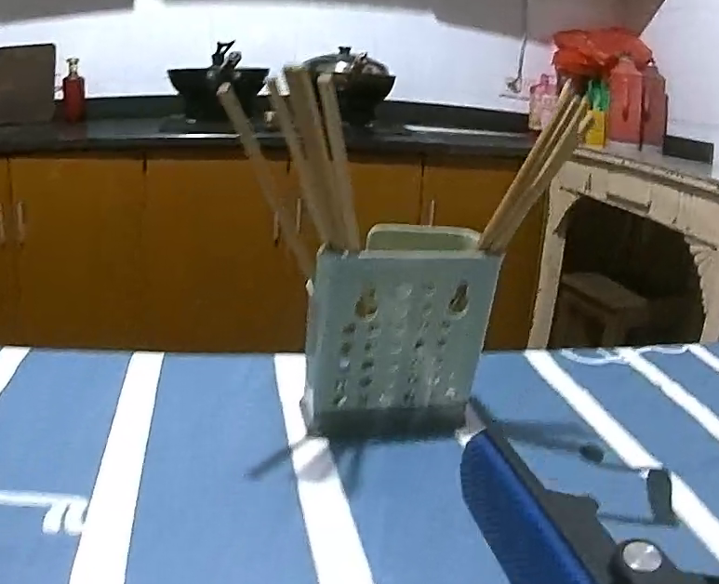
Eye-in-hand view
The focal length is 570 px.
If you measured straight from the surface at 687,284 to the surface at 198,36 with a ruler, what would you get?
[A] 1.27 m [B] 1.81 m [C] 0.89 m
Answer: [B] 1.81 m
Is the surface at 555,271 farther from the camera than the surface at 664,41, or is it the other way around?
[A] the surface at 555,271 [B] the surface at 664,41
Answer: [B] the surface at 664,41
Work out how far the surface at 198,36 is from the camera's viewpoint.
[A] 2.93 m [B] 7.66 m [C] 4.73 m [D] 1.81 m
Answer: [D] 1.81 m
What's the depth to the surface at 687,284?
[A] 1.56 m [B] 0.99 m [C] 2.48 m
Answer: [A] 1.56 m
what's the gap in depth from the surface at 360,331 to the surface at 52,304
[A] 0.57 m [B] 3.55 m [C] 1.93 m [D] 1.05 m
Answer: [D] 1.05 m
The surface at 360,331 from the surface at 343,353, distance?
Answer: 0.02 m
